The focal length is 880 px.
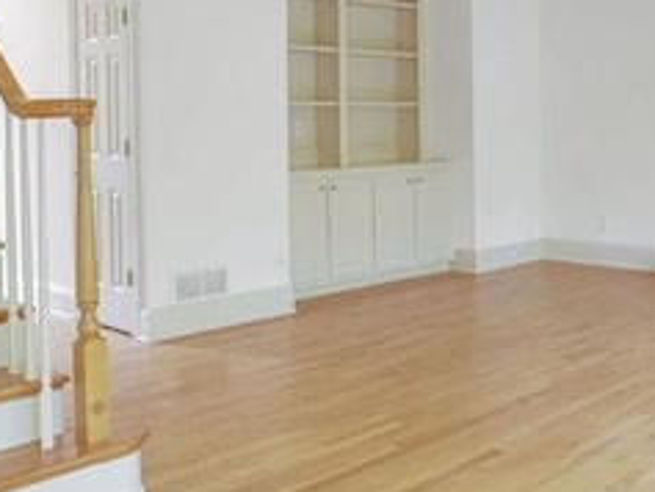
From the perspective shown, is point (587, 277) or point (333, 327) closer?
point (333, 327)

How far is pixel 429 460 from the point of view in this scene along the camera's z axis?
335cm

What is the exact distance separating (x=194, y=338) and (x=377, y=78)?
2.97m

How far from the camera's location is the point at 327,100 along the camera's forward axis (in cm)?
686

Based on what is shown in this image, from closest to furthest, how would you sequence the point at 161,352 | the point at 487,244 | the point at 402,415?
1. the point at 402,415
2. the point at 161,352
3. the point at 487,244

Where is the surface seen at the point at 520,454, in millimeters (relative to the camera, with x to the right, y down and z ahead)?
(731, 774, 3332)

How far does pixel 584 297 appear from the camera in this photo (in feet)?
19.8

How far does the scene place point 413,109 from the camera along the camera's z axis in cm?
747

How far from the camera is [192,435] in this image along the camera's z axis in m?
3.79

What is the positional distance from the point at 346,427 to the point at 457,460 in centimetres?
59

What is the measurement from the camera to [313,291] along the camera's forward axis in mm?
6477

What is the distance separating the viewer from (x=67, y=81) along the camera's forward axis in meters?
5.89

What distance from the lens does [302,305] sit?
621 centimetres

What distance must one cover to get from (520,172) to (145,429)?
4.74 m

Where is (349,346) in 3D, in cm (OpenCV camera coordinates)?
(15, 55, 505)

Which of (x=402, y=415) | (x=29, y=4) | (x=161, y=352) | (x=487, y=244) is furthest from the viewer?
(x=487, y=244)

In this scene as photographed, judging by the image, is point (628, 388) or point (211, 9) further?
point (211, 9)

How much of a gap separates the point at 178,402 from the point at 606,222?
430 cm

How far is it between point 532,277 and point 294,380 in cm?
299

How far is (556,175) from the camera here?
24.7 feet

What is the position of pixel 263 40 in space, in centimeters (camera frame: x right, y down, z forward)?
(-39, -132, 570)

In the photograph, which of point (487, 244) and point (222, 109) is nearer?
point (222, 109)

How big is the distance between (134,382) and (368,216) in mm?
2595
